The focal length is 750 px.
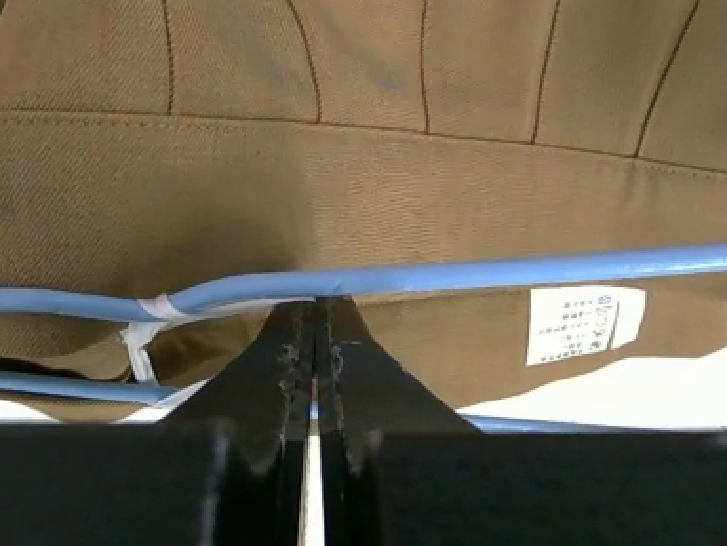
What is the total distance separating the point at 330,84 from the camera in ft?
0.51

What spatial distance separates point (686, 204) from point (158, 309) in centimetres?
15.3

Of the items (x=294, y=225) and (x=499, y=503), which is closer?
(x=499, y=503)

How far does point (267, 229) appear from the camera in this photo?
0.15 meters

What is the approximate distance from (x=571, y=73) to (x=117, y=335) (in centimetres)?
12.9

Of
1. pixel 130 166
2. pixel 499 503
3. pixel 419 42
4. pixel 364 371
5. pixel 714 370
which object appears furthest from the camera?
pixel 714 370

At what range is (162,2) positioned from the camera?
13.4cm

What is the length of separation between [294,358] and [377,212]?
6.6cm

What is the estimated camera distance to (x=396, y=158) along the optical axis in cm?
16.4

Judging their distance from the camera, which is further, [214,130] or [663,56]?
[663,56]

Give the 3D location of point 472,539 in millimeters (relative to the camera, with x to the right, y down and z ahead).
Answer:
(5, 11, 33)

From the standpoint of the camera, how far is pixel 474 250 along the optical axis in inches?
6.98

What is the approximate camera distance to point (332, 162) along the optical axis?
15.5 cm

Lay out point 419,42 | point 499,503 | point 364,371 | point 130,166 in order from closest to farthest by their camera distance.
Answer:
1. point 499,503
2. point 364,371
3. point 130,166
4. point 419,42

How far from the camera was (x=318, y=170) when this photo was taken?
0.502ft

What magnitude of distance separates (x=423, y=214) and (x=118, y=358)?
72mm

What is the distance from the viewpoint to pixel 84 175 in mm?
128

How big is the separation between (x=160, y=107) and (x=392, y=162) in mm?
54

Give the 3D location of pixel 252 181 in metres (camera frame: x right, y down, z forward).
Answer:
(-0.022, -0.018, 0.144)

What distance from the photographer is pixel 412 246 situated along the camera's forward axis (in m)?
0.17

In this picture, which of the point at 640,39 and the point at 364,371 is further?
the point at 640,39

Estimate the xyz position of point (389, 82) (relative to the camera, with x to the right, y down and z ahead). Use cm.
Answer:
(0.6, -4.3, 16.6)

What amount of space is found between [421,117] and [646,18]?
2.96 inches
